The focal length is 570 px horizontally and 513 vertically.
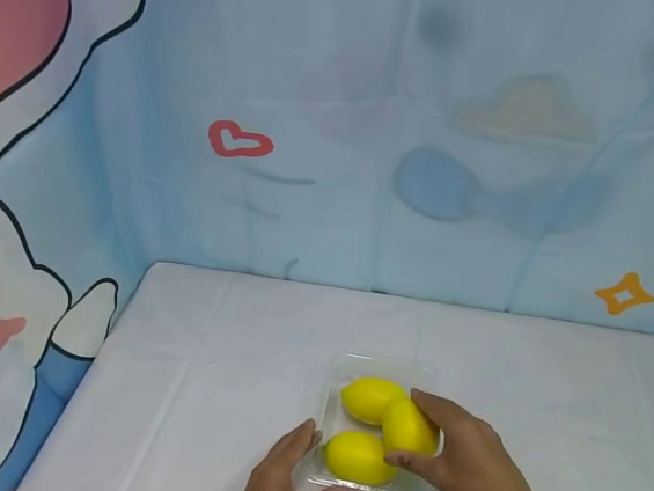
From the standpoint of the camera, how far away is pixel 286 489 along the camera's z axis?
513mm

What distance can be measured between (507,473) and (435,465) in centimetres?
6.0

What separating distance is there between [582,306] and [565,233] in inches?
6.28

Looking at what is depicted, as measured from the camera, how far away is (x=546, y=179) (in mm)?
585

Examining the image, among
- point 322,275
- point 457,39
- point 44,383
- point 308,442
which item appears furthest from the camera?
point 322,275

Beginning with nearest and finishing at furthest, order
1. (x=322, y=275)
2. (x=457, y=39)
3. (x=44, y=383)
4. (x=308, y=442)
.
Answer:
1. (x=457, y=39)
2. (x=308, y=442)
3. (x=44, y=383)
4. (x=322, y=275)

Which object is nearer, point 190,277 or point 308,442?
point 308,442

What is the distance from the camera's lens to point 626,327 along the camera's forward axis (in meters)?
0.772

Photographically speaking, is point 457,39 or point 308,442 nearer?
point 457,39

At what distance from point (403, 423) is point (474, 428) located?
0.263 feet

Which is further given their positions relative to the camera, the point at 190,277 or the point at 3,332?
the point at 190,277

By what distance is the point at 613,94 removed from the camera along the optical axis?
0.496 meters

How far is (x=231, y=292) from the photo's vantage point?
80.7 centimetres

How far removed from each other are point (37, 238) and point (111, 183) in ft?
0.495

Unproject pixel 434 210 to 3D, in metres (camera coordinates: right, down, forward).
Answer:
(0.121, -0.043, 0.655)

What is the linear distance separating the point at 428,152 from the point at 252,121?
0.603ft

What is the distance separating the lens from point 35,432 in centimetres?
59.5

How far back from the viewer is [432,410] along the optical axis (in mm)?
537

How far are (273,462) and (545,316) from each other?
451 millimetres

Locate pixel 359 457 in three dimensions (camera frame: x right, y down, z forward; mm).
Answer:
(32, 239, 565)

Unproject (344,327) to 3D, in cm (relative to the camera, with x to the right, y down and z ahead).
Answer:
(2.3, 12.4, 76.4)

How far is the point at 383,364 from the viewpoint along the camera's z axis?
2.262 ft

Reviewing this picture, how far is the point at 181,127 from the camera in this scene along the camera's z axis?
24.47 inches
